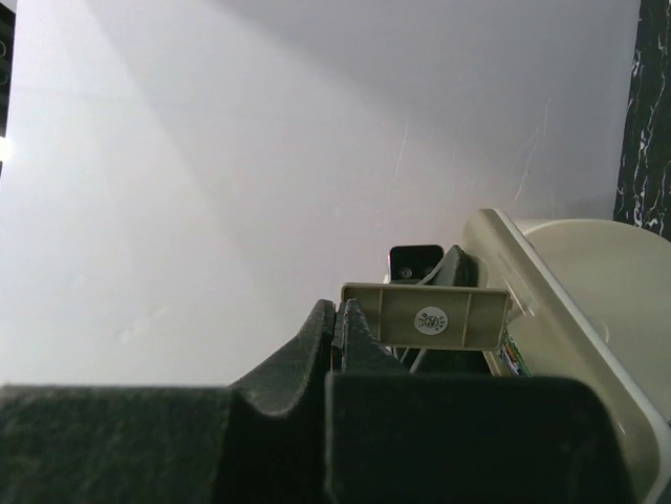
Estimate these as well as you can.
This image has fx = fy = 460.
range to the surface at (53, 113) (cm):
71.6
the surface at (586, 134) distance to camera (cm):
66.8
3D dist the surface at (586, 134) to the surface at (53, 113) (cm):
81.3
